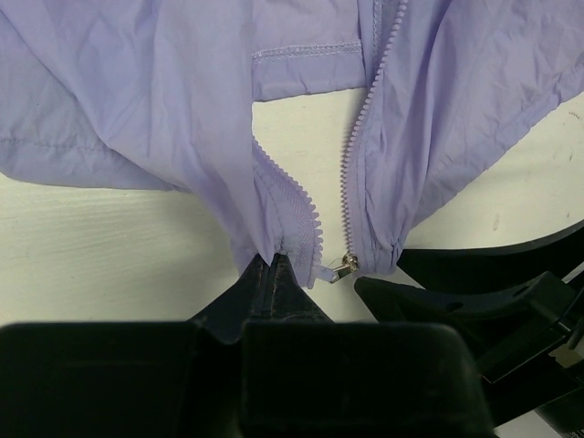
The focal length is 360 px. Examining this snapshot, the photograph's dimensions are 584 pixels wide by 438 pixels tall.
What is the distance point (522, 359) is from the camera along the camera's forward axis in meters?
0.135

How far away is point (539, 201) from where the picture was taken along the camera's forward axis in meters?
0.321

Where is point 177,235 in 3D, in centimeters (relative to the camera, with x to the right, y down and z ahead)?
(-6.5, 0.8, 21.6)

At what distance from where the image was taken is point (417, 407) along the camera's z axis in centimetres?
3.0

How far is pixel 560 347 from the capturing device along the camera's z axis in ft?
0.418

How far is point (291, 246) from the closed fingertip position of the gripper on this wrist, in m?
0.010

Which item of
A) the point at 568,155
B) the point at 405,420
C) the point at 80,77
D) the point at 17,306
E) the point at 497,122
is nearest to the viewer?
the point at 405,420

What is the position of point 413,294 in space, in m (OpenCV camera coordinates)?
(0.068, 0.038, 0.188)

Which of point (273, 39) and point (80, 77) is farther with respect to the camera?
point (273, 39)

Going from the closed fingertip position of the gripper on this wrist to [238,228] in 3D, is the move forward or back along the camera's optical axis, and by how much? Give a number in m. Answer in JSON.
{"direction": "forward", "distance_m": 0.028}

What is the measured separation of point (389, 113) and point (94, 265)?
200 millimetres

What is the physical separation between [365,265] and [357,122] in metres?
0.099

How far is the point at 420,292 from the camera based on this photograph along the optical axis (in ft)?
0.615

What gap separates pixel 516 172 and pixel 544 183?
4.1cm

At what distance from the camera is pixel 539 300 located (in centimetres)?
13.0

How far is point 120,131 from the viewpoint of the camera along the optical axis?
177 millimetres

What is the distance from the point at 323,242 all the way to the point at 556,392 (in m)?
0.147

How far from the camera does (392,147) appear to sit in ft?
0.760

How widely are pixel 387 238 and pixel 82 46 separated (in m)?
0.206

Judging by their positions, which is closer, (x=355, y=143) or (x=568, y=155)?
(x=355, y=143)

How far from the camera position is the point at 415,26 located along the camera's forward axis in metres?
0.215

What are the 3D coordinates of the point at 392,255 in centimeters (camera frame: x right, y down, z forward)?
(7.5, 2.3, 25.0)

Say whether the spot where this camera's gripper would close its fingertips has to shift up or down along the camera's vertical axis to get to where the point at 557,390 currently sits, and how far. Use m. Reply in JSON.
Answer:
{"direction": "down", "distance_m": 0.046}

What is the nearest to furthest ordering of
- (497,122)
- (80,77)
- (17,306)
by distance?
(80,77), (17,306), (497,122)

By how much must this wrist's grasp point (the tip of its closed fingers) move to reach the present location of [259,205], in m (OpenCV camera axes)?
(-0.007, -0.025, 0.024)

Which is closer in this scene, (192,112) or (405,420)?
(405,420)

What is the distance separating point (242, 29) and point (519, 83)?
0.653 ft
